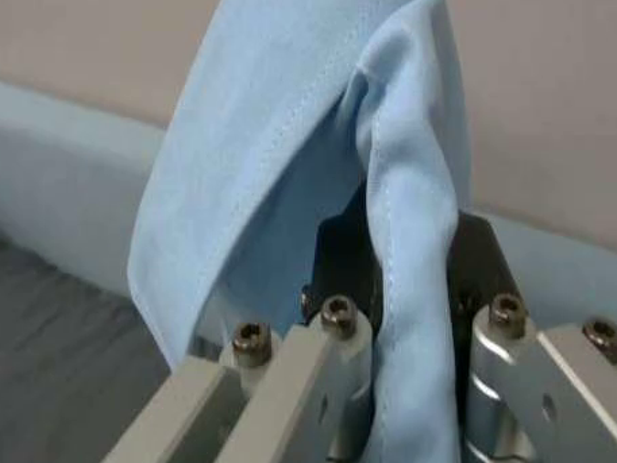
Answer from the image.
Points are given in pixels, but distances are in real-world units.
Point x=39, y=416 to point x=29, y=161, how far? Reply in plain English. Somewhere around 498 millimeters.
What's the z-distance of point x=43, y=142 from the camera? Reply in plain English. Roughly 1150 millimeters.
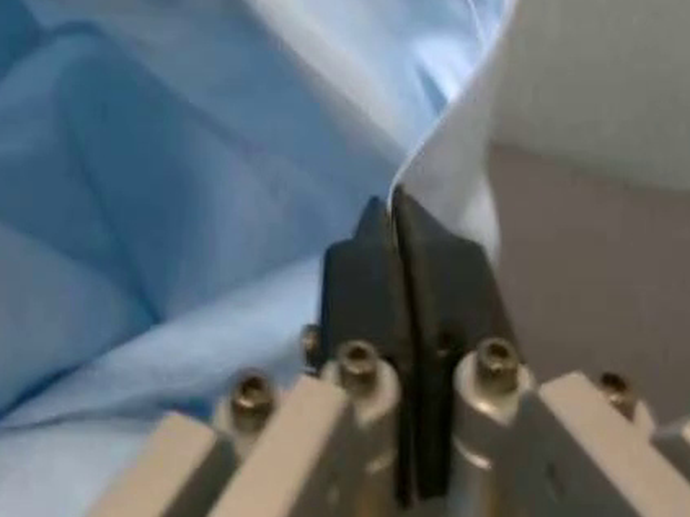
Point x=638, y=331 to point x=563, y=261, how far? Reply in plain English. Somewhere around 55 millimeters.
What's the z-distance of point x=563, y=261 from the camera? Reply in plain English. Roughly 350 millimeters.
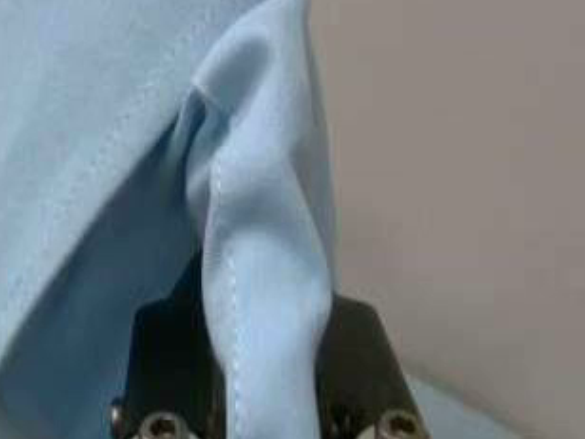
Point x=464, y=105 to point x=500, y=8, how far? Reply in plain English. Somewhere around 73 millimeters.
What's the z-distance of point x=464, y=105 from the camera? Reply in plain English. Roughly 655 millimeters.
